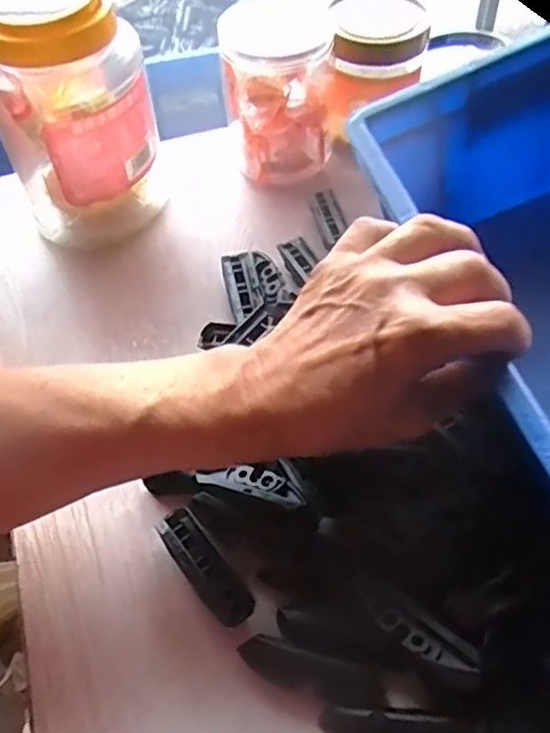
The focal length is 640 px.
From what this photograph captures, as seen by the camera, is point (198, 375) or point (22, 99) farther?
point (22, 99)

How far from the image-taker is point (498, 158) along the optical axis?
440 millimetres

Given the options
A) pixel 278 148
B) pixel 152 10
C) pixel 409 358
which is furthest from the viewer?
pixel 152 10

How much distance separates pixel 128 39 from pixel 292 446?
12.52 inches

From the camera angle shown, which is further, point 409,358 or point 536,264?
point 536,264

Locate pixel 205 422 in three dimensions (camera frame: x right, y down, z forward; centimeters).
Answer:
(-3.2, 2.6, 29.2)

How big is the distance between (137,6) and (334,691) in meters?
1.292

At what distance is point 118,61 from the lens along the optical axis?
451 millimetres

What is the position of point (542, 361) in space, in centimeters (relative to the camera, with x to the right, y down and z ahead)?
(17.3, -0.3, 41.4)

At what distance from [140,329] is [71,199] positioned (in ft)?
0.359

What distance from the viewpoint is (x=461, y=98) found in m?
0.403

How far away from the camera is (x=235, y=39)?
484 mm

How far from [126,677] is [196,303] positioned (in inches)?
10.42

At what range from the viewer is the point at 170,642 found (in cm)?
32.9

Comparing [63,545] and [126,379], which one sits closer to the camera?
[126,379]

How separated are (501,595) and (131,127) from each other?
1.273 ft

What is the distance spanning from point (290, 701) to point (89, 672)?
0.345 feet

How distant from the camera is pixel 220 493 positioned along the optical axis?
0.361 meters

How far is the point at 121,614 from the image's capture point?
1.122ft

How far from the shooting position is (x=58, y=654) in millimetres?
333

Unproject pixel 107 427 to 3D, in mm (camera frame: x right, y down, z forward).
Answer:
(-77, 28, 294)

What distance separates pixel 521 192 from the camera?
47.3cm

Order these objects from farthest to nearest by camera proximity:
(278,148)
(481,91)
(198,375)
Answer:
(278,148), (481,91), (198,375)
